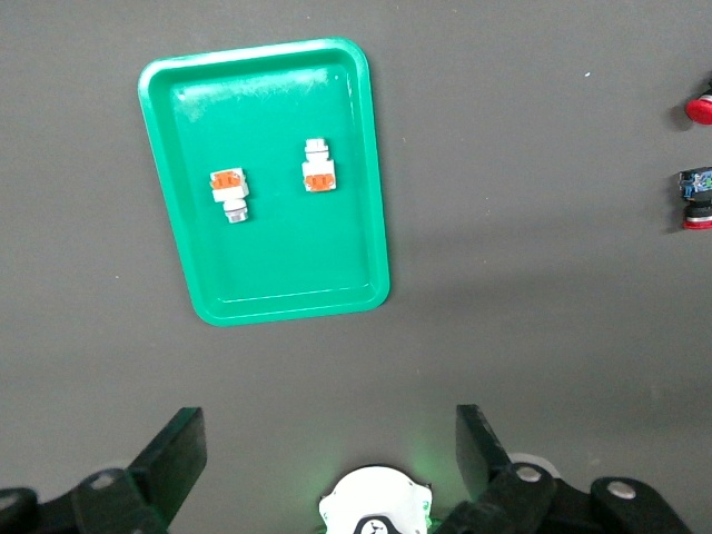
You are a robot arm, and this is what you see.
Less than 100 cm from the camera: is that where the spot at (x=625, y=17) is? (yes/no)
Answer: yes
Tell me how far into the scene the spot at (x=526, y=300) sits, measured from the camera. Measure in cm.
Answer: 60.8 cm
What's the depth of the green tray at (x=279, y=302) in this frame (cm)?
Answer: 58.9 cm
